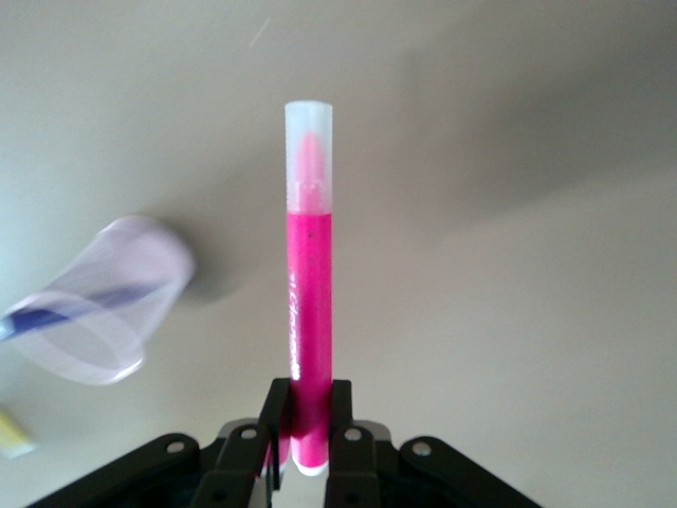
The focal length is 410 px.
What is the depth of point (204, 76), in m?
0.251
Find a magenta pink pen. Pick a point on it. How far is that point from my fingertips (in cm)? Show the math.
Where the fingertips would meet: pixel (314, 404), depth ≈ 16.4 cm
Magenta pink pen: pixel (307, 116), depth ≈ 12.4 cm
Forward = object depth − fingertip depth = 12.4 − 16.4 = -4.0 cm
Right of the fingertips ≈ 0.1 cm
Down from the fingertips ≈ -10.2 cm
Total distance = √(forward² + right² + down²) = √((-4.0)² + 0.1² + (-10.2)²) = 11.0 cm
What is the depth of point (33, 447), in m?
0.632
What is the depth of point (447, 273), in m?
0.318
